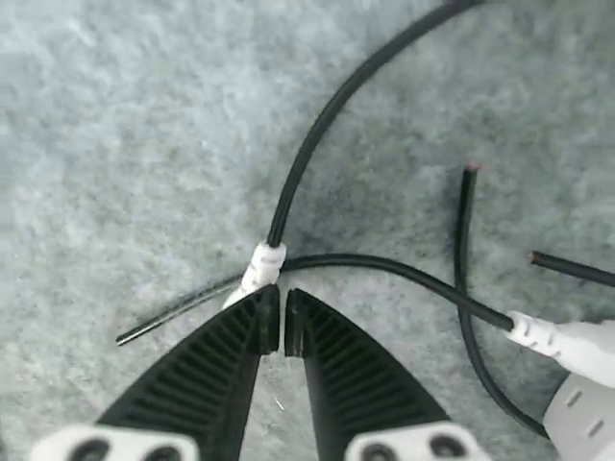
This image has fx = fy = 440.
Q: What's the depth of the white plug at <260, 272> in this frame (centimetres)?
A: 13.0 centimetres, roughly.
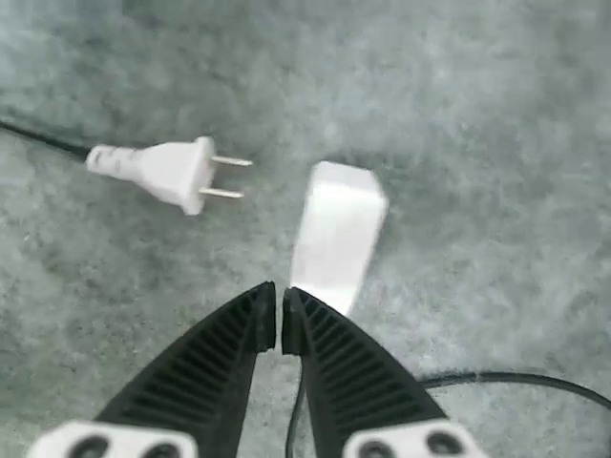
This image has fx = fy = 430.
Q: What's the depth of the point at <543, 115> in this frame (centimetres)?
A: 14.6 centimetres, roughly.
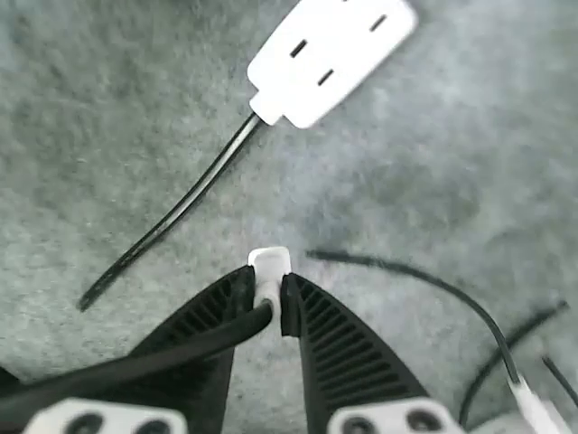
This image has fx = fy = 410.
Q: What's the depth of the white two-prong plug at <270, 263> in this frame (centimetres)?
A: 13.3 centimetres, roughly.
